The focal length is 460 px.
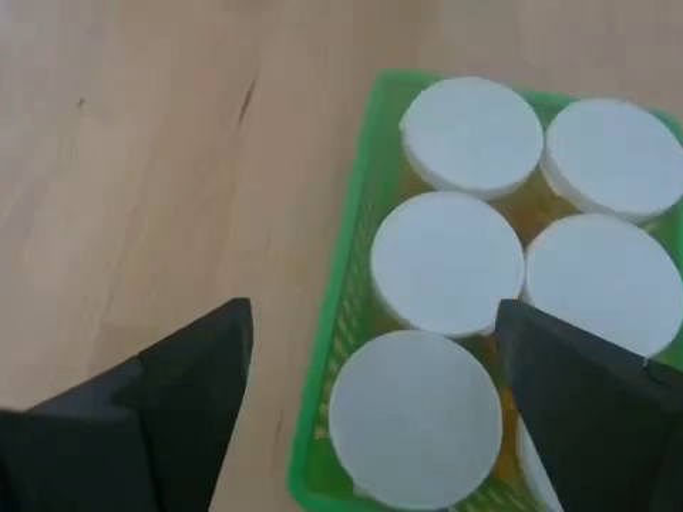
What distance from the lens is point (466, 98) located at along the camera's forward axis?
6.20 inches

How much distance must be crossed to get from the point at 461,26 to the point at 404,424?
22.8 centimetres

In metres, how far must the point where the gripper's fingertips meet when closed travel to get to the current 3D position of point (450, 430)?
0.036

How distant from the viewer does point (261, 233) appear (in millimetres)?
213

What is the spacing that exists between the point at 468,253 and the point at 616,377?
7.1 centimetres

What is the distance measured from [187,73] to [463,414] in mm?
221

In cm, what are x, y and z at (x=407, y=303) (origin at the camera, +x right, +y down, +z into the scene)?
(1.9, 1.4, 13.3)

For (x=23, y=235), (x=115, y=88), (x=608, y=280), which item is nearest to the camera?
(x=608, y=280)

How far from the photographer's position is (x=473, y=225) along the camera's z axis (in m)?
0.141

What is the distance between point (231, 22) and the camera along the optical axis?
26.0cm

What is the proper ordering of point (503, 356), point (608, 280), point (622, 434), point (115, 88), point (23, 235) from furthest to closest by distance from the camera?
1. point (115, 88)
2. point (23, 235)
3. point (608, 280)
4. point (503, 356)
5. point (622, 434)

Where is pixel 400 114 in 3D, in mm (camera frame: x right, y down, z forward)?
(22, -52, 170)

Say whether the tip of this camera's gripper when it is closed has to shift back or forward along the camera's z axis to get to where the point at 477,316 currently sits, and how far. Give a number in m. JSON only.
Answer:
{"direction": "forward", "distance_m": 0.022}

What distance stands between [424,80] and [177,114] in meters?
0.132

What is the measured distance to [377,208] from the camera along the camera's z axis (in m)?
0.152

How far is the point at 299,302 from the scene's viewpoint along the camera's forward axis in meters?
0.202

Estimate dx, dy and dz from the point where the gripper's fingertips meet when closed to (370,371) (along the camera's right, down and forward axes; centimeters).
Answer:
(0.0, 1.3, 1.6)

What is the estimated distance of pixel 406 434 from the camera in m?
0.120

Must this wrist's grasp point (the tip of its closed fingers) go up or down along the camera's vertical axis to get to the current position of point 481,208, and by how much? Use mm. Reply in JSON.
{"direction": "up", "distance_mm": 33}

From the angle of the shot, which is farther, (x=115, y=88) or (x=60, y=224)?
(x=115, y=88)

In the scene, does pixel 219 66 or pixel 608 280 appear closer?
pixel 608 280

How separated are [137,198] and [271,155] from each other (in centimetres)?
6.8

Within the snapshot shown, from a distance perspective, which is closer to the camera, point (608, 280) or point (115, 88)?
point (608, 280)

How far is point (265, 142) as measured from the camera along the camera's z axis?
23.1cm

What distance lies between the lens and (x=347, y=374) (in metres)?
0.125

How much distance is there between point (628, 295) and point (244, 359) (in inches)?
4.31

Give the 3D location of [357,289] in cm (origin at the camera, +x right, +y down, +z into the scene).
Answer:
(0.5, 1.0, 14.2)
